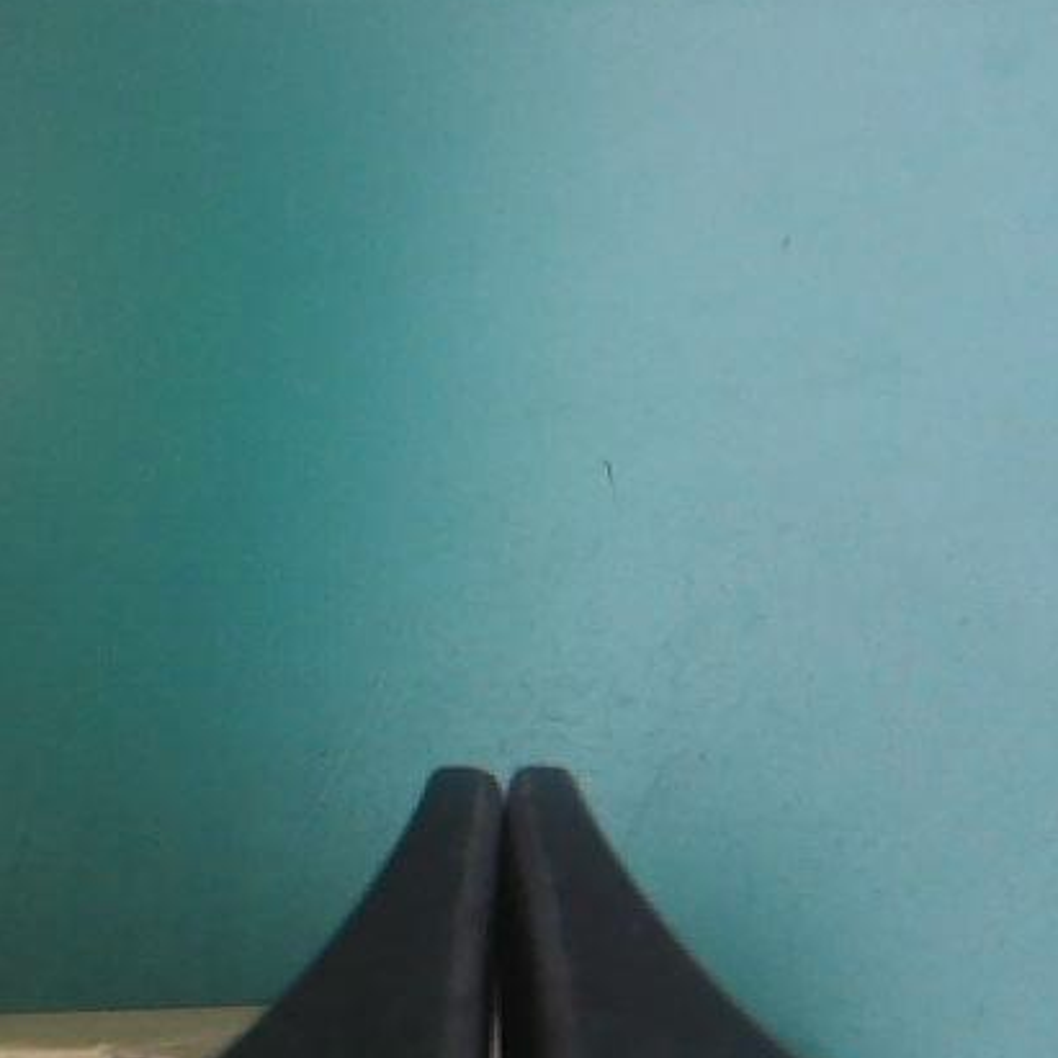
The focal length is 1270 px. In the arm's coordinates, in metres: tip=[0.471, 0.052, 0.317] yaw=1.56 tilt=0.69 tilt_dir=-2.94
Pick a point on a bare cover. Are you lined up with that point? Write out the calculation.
Bare cover: pixel (696, 353)
Going straight down, the gripper lands at: (627, 910)
Gap right in the image ≈ 0.023 m
Gap up in the image ≈ 0.159 m
Image right, in the arm's axes = (cos(yaw), sin(yaw)) = (cos(1.56), sin(1.56)) = (0.011, 1.000)
Image up, in the arm's axes = (-sin(yaw), cos(yaw)) = (-1.000, 0.011)
Move = gap right × image right + gap up × image up = 0.023 × (0.011, 1.000) + 0.159 × (-1.000, 0.011) = (-0.159, 0.025) m
Target = tip + move = (0.471, 0.052) + (-0.159, 0.025) = (0.312, 0.077) m
Distance to move = √((-0.159)² + 0.025²) = 0.161 m
Lined up (within 0.02 m)? 0.161 ≥ 0.02, so no
